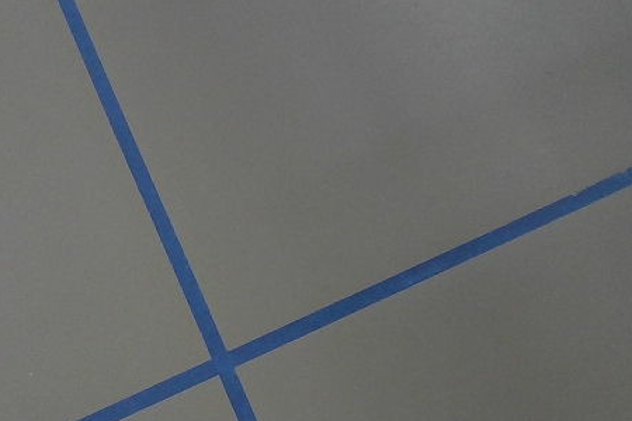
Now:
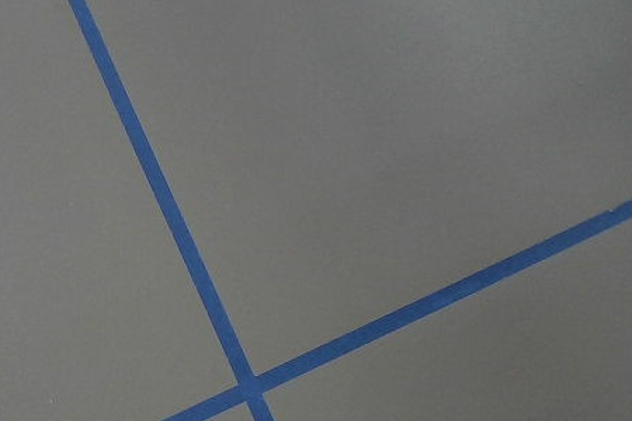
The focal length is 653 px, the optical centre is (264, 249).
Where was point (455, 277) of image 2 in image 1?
[423, 257]
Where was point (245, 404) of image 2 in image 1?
[217, 378]
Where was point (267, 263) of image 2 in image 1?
[241, 242]
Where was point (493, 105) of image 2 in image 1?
[464, 91]
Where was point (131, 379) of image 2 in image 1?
[108, 353]
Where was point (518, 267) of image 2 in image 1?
[484, 248]
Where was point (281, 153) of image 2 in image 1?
[256, 136]
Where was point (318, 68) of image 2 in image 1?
[293, 52]
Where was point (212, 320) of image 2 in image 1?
[187, 297]
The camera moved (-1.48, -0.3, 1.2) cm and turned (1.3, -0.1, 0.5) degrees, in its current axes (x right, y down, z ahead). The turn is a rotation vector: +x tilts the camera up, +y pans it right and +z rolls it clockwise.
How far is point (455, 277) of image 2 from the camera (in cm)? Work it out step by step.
In image 1: (423, 257)
Lens distortion: small
With the camera's turn undone = (423, 257) rotated by (-1.3, 0.1, -0.5) degrees = (424, 270)
Shift in x = 424 - 455 = -31 px
Pixels from centre = 424 - 264 = 160 px
Depth = (focal length * move right - pixels from centre * move ahead) / shift = (653 * (-1.48) - 160 * 1.2) / (-31) = (-966.44 - 192) / (-31) = -1158.44 / (-31) = 37.4 cm
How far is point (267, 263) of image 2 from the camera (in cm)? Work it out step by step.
In image 1: (241, 242)
Lens distortion: small
With the camera's turn undone = (241, 242) rotated by (-1.3, 0.1, -0.5) degrees = (242, 257)
Shift in x = 242 - 267 = -25 px
Pixels from centre = 242 - 264 = -22 px
Depth = (focal length * move right - pixels from centre * move ahead) / shift = (653 * (-1.48) - (-22) * 1.2) / (-25) = (-966.44 - (-26.4)) / (-25) = -940.04 / (-25) = 37.6 cm
